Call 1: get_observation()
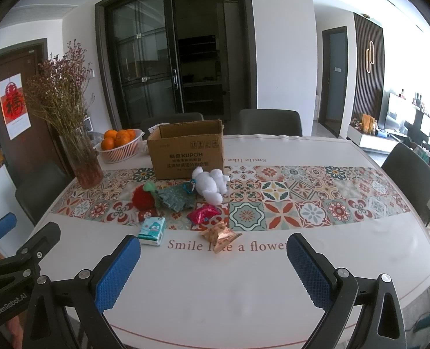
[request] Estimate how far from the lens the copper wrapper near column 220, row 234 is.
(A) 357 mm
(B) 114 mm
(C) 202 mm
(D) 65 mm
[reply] (A)
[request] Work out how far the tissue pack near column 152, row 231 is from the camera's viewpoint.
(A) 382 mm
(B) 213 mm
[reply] (A)
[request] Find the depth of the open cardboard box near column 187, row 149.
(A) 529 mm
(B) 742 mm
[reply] (A)
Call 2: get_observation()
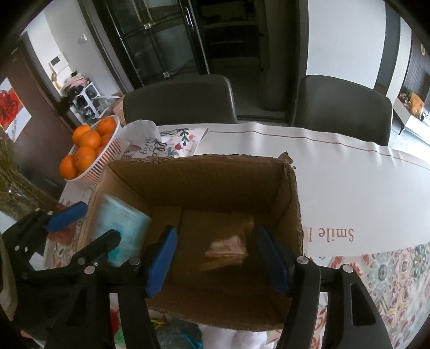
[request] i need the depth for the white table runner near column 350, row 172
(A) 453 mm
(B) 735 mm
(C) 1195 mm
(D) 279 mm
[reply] (D)
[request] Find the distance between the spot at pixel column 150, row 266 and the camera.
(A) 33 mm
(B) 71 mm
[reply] (B)
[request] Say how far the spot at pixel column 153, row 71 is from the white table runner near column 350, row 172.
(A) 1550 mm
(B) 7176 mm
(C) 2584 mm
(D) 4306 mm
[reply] (A)
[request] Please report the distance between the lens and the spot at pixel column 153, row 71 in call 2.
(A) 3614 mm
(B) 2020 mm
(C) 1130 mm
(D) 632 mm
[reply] (C)
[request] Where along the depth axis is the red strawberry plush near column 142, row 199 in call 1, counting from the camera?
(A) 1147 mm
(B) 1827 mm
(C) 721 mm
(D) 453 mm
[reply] (D)
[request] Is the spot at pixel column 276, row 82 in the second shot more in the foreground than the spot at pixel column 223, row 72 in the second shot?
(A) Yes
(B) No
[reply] (A)
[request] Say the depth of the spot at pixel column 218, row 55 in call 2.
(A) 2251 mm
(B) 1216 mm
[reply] (A)
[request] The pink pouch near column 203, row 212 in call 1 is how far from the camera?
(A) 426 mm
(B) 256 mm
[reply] (A)
